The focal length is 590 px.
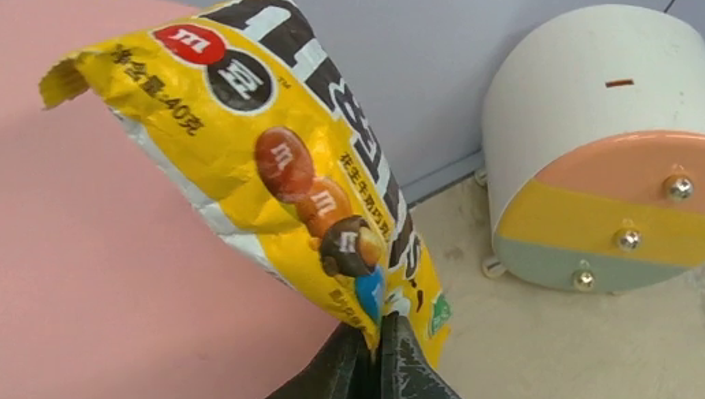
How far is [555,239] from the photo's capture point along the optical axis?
0.52 m

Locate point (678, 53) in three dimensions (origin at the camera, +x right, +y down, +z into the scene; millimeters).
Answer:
(285, -127, 492)

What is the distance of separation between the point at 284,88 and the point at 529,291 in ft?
1.85

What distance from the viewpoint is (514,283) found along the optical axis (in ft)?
2.04

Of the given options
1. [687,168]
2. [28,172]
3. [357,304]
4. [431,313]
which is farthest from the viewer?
[687,168]

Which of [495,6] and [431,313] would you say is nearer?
[431,313]

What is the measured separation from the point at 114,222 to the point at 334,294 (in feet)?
0.29

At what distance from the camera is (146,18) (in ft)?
0.74

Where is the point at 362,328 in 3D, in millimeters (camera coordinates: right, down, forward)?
(2, 27, 120)

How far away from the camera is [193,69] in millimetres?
99

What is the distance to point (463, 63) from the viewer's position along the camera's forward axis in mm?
557

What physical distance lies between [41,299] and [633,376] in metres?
0.59

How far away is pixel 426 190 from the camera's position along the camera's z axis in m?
0.68

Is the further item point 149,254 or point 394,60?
point 394,60

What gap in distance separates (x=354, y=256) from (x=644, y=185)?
0.42 metres

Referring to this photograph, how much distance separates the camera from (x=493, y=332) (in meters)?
0.58

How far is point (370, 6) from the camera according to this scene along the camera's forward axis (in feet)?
1.38

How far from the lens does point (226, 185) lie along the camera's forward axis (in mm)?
102

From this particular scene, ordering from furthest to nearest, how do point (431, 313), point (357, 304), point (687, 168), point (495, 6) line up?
point (495, 6)
point (687, 168)
point (431, 313)
point (357, 304)

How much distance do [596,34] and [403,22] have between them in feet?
0.59

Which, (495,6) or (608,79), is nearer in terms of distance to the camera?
(608,79)

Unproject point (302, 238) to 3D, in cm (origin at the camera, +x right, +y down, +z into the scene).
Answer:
(-0.9, 0.7, 11.0)
